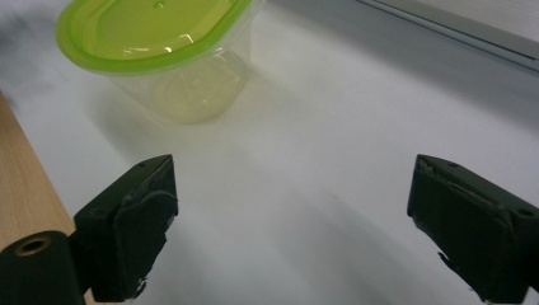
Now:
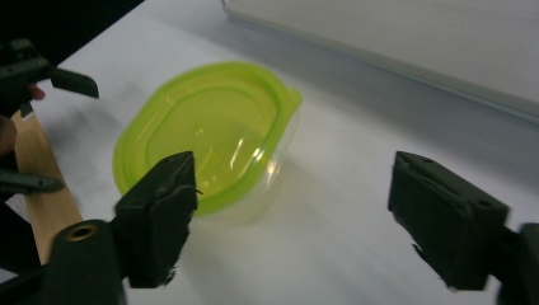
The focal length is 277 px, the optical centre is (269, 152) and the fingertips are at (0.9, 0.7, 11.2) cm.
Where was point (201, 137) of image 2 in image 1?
[161, 12]
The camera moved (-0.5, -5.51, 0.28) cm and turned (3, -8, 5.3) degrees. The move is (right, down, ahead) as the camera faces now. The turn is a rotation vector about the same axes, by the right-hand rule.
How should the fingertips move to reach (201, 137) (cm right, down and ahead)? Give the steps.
Match in image 1: (161, 12)
Lens distortion: small
With the camera's turn undone = (161, 12) rotated by (-3, 8, -5.3) degrees = (195, 44)
Parallax in y = 44 - 137 = -93 px
Pixels from centre = 44 - 152 = -108 px
Depth = (focal length * move down - pixels from centre * move ahead) / parallax = (277 * (-5.51) - (-108) * 0.28) / (-93) = (-1526.27 - (-30.24)) / (-93) = -1496.03 / (-93) = 16.1 cm
Right of the camera = (x - centre x) * depth / focal length = (201 - 269) * 16.1 / 277 = -4.0 cm
Down from the camera = (y - centre y) * depth / focal length = (137 - 152) * 16.1 / 277 = -0.9 cm
Offset = (right, down, depth) - fingertips = (-4.0, -0.9, 16.1) - (0.9, 0.7, 11.2) = (-4.9, -1.6, 4.9) cm
Between the fingers? no
